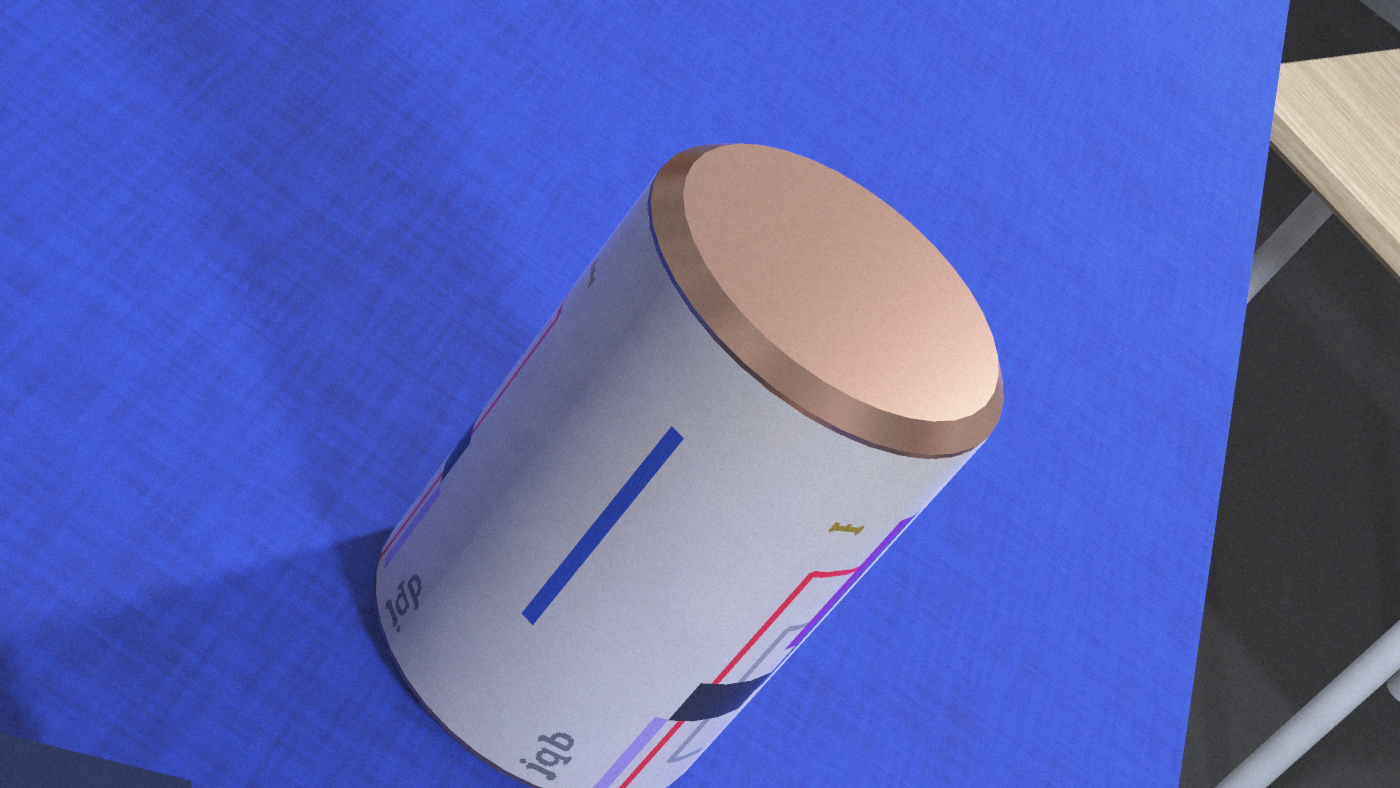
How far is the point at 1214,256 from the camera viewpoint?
0.82 meters

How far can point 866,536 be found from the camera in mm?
442

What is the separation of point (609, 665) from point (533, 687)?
0.02 m

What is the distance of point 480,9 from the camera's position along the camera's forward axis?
26.28 inches

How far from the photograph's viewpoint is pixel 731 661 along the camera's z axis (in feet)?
1.50

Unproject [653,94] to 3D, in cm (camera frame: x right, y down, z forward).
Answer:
(-1.3, -8.1, 68.7)

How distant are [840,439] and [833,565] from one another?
33 mm

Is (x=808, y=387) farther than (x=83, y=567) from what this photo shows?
No

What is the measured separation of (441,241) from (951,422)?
7.41 inches

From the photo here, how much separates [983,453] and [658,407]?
0.24 m

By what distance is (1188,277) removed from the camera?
2.609ft

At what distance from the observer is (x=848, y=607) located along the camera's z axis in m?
0.57

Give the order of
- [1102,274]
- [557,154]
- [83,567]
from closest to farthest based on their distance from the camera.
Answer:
1. [83,567]
2. [557,154]
3. [1102,274]

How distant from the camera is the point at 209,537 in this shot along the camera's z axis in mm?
477

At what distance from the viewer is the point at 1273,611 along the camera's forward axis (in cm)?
241.0

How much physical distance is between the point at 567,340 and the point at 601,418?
1.8 cm

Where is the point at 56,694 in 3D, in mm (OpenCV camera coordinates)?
(-109, 51, 431)

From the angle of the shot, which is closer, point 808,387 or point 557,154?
point 808,387

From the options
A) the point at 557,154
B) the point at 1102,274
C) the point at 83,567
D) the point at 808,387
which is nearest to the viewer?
the point at 808,387

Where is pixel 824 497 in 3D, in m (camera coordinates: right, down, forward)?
(0.021, 0.017, 0.428)

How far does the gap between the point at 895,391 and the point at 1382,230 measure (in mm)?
1609

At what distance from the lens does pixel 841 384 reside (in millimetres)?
420

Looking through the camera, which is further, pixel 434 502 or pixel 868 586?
pixel 868 586
